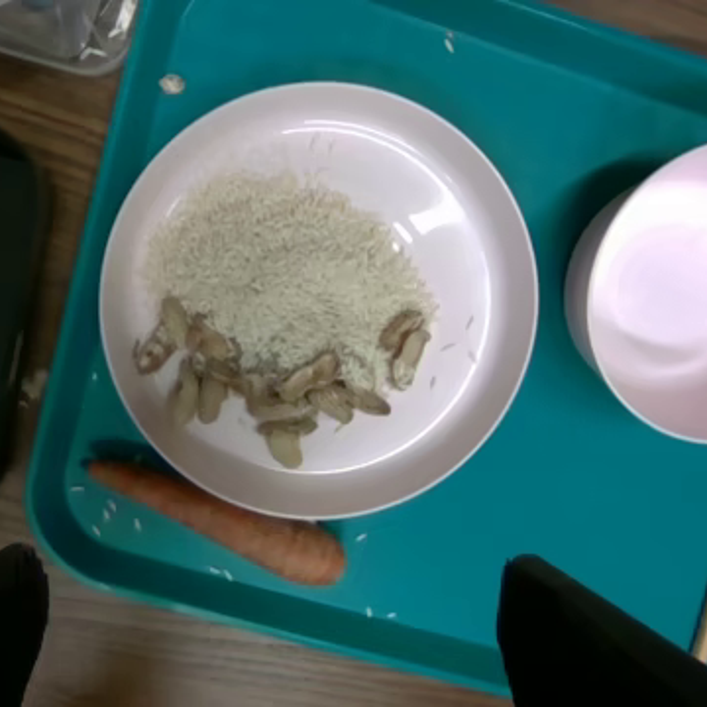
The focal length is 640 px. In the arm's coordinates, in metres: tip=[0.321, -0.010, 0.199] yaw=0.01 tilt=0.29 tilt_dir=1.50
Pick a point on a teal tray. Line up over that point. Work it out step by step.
Teal tray: pixel (580, 101)
Where the gripper would land: (261, 362)
Offset right in the image ~ 0.137 m
Offset up in the image ~ 0.115 m
Image right, in the arm's axes = (cos(yaw), sin(yaw)) = (cos(0.01), sin(0.01)) = (1.000, 0.010)
Image up, in the arm's axes = (-sin(yaw), cos(yaw)) = (-0.010, 1.000)
Move = offset right * image right + offset up * image up = 0.137 * (1.000, 0.010) + 0.115 * (-0.010, 1.000) = (0.136, 0.116) m
New position = tip + move = (0.321, -0.010) + (0.136, 0.116) = (0.457, 0.106) m
Length of the move = sqrt(0.136**2 + 0.116**2) = 0.179 m
Lined up already (within 0.02 m)? 0.179 >= 0.02, so no
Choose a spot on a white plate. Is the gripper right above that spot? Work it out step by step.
White plate: pixel (340, 134)
Where the gripper would land: (261, 362)
Offset right in the image ~ 0.033 m
Offset up in the image ~ 0.098 m
Image right, in the arm's axes = (cos(yaw), sin(yaw)) = (cos(0.01), sin(0.01)) = (1.000, 0.010)
Image up, in the arm's axes = (-sin(yaw), cos(yaw)) = (-0.010, 1.000)
Move = offset right * image right + offset up * image up = 0.033 * (1.000, 0.010) + 0.098 * (-0.010, 1.000) = (0.032, 0.098) m
New position = tip + move = (0.321, -0.010) + (0.032, 0.098) = (0.353, 0.088) m
Length of the move = sqrt(0.032**2 + 0.098**2) = 0.103 m
Lined up (within 0.02 m)? 0.103 >= 0.02, so no
